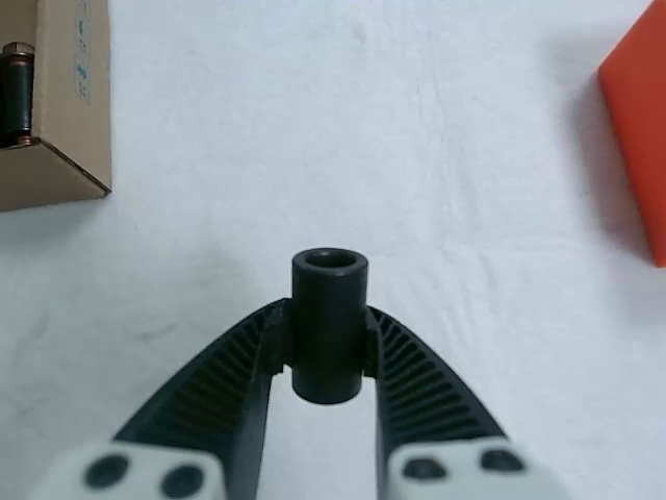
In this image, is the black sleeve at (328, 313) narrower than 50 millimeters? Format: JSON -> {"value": true}
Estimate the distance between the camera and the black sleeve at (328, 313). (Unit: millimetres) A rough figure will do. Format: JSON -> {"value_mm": 123}
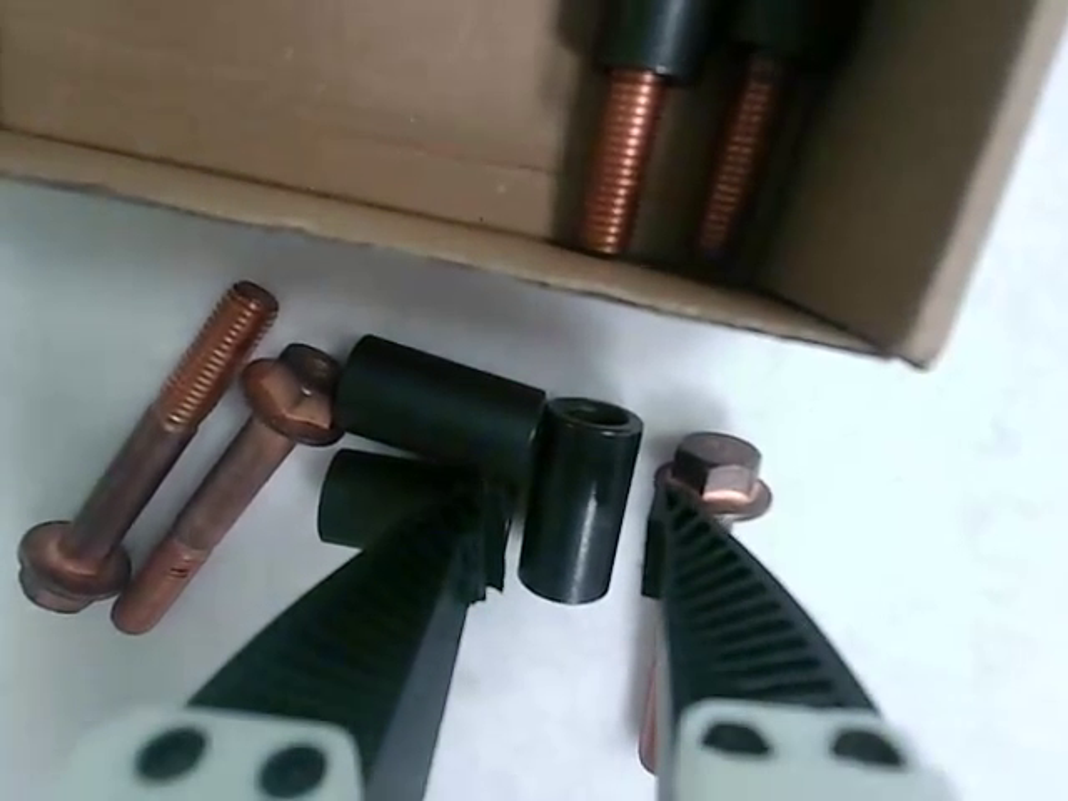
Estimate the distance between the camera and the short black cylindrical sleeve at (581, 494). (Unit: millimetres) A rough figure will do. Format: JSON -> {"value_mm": 125}
